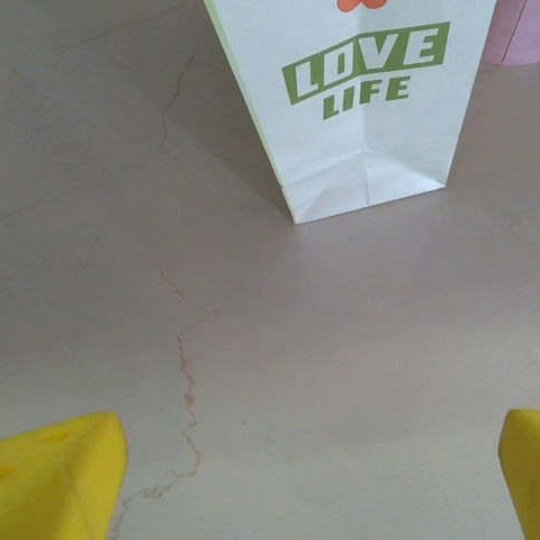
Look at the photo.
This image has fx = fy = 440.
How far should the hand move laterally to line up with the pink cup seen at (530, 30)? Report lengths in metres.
right by 0.156 m
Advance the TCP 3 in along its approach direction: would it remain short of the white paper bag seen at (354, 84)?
yes
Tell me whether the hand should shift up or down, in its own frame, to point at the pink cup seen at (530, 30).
up
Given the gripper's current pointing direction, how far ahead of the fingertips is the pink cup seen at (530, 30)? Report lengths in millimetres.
283 mm
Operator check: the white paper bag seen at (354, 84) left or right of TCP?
right
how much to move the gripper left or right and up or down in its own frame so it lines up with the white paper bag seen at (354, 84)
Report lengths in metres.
right by 0.021 m, then up by 0.060 m
